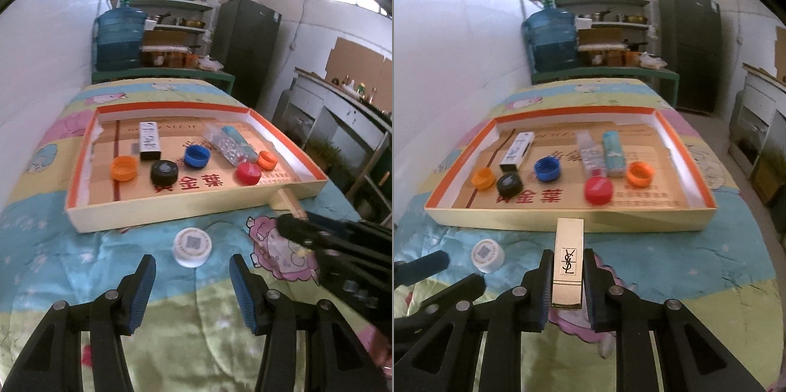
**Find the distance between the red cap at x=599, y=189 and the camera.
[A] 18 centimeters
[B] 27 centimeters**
[A]

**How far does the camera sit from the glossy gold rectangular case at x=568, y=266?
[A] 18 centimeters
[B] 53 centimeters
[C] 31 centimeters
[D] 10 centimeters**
[D]

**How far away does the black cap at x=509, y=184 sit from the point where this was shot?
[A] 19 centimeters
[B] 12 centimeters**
[A]

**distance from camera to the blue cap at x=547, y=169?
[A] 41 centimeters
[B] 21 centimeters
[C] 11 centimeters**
[B]

